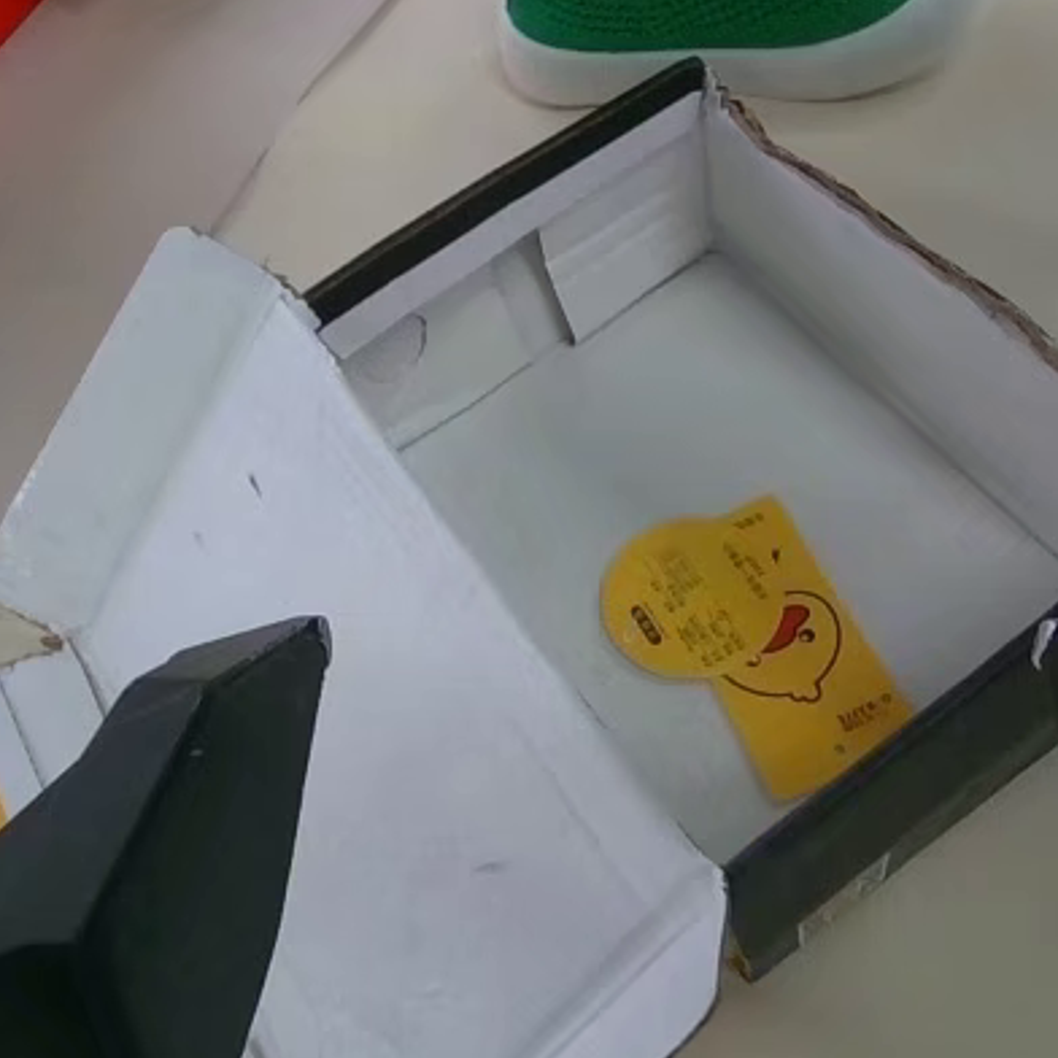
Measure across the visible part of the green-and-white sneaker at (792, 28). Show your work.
True size ≈ 15.1 cm
Edges: (503, 28), (959, 28)
Size in the image = 959 - 503 = 456 px
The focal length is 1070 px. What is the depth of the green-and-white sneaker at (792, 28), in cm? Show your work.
Depth = focal length × true size / size in the image = 1070 × 15.1 / 456 = 35.4 cm
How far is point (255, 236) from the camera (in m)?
0.36
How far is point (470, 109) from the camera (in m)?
0.37
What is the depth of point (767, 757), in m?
0.25
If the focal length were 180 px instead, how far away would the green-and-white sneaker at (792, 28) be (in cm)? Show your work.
Depth = focal length × true size / size in the image = 180 × 15.1 / 456 = 6.0 cm
